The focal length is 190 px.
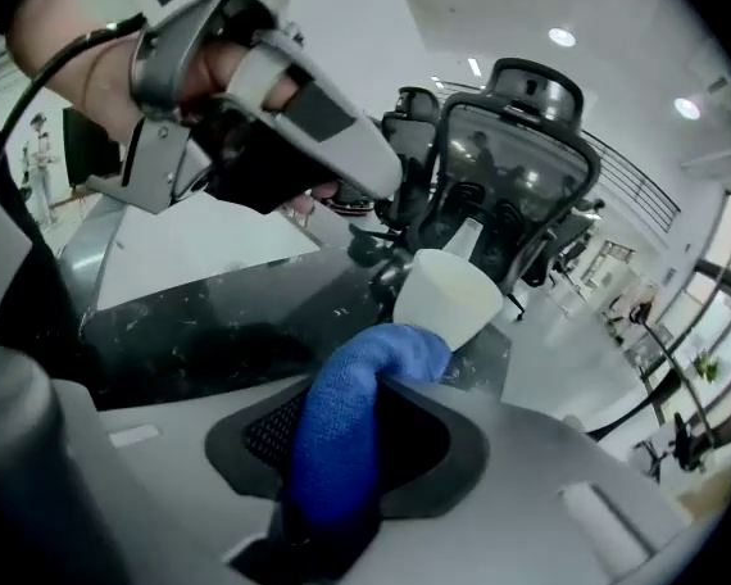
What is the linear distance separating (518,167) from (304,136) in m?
0.67

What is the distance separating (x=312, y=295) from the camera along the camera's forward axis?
197 millimetres

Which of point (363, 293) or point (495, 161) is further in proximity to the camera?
point (495, 161)

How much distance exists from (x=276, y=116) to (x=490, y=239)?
0.74 meters

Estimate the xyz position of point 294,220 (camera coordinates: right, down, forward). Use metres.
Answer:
(-0.131, -0.134, 0.329)

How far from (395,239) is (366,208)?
0.80 m

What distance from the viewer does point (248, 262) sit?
8.05 inches

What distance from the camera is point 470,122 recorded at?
16.95 inches

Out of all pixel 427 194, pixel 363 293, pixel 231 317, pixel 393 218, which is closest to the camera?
pixel 231 317

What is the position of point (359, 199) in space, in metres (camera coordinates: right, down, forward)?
(-0.054, -1.007, 1.963)

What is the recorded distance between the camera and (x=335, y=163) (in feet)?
0.26

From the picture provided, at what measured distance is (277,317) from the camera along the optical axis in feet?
0.54

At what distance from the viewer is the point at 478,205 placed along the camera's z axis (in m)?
0.59

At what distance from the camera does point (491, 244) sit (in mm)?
628

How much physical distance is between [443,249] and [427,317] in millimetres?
625

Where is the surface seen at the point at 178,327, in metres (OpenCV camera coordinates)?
(-0.151, 0.031, 0.118)

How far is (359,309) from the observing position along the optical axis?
0.669ft

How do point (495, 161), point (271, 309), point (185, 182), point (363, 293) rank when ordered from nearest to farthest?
point (185, 182)
point (271, 309)
point (363, 293)
point (495, 161)

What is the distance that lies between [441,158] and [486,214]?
0.837ft

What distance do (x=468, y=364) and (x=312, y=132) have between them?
0.759 feet

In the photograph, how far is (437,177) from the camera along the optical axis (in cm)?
64.9

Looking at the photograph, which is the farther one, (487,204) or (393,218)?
(393,218)

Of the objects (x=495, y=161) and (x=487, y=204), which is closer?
(x=495, y=161)
